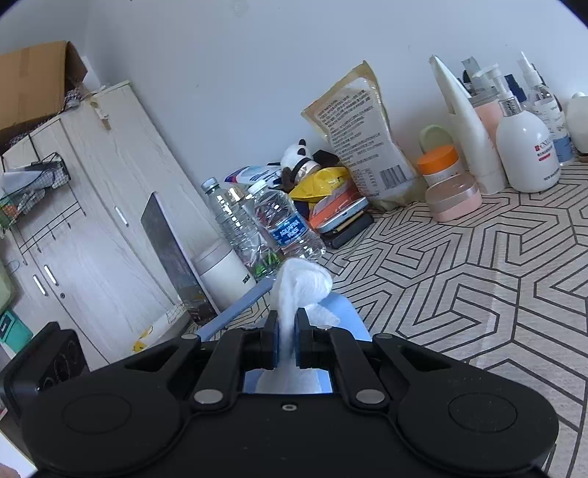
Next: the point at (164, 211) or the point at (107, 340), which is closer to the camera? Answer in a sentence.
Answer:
Between the point at (164, 211) and the point at (107, 340), the one more in the foreground is the point at (164, 211).
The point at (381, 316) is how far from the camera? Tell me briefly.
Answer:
The depth of the point at (381, 316) is 232 mm.
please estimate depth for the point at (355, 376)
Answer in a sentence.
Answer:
The camera sees the point at (355, 376) at a depth of 64 mm.
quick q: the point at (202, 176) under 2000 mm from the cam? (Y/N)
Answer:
Y
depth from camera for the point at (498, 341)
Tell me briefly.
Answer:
The depth of the point at (498, 341) is 129 mm.
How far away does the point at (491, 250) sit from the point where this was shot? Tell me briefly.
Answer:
The depth at the point at (491, 250) is 198 mm.
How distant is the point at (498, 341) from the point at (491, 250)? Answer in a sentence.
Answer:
Measured in 3D, the distance from the point at (491, 250) to the point at (498, 341) is 103 mm.
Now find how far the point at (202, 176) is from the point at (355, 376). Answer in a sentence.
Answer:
The point at (202, 176) lies at a distance from the point at (355, 376) of about 1083 mm.
